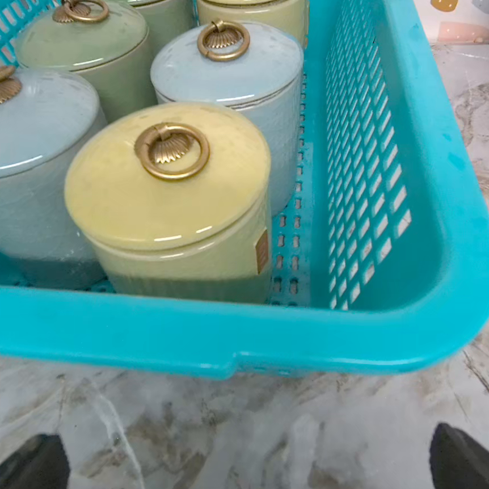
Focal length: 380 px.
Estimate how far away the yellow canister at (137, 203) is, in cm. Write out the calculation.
Real size ≈ 7.1 cm
Edges: (66, 203), (266, 203)
Size in pixels = 266 - 66 = 200 px
Depth = focal length · real size / size in pixels = 380 · 7.1 / 200 = 13.5 cm
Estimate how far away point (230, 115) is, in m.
0.157
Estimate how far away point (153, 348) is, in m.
0.087
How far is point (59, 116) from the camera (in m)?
0.171
